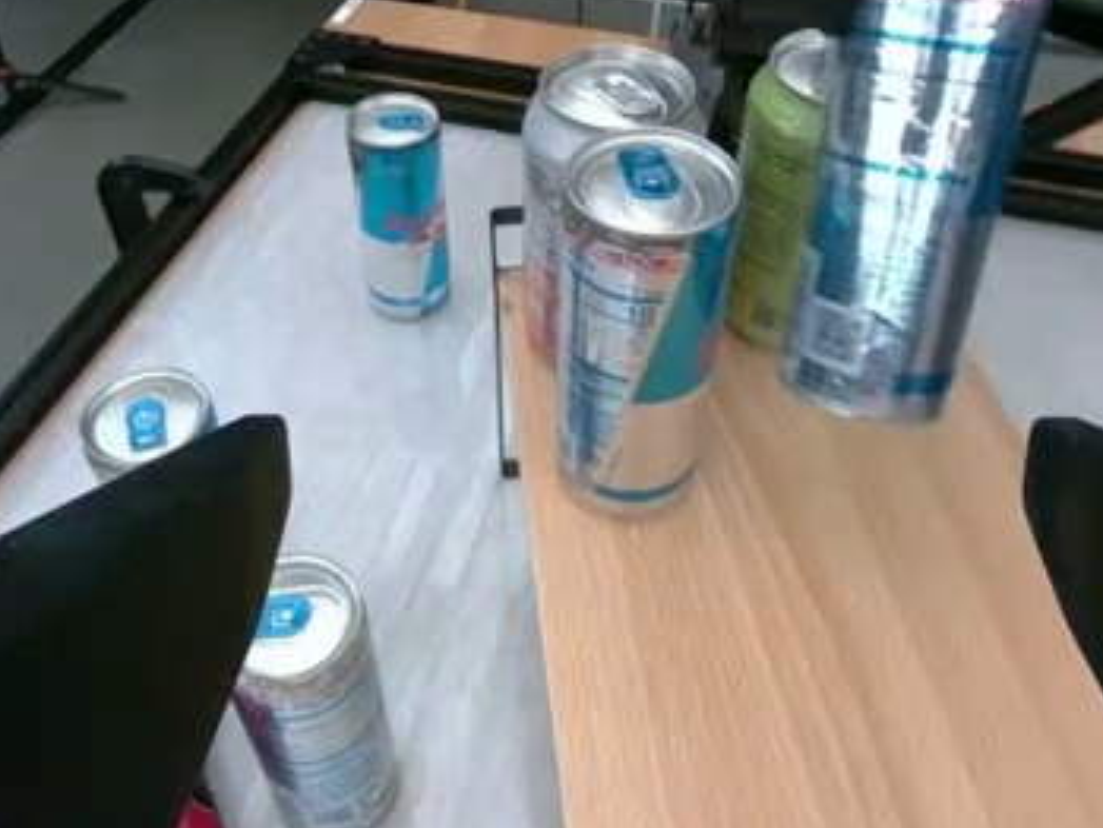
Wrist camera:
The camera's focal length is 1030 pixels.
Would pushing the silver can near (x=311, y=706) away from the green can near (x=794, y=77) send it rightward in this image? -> No
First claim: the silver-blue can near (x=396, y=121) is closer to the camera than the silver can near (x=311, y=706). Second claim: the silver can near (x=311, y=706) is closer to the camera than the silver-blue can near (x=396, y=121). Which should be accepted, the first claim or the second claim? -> The second claim
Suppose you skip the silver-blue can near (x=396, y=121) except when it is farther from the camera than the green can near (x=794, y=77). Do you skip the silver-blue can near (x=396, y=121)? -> No
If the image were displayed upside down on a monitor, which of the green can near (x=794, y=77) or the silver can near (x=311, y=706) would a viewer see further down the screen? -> The green can
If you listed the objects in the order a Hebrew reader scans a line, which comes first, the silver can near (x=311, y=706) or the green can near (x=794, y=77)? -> The green can
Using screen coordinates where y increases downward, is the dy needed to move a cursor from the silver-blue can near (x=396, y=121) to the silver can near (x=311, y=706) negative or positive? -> Positive
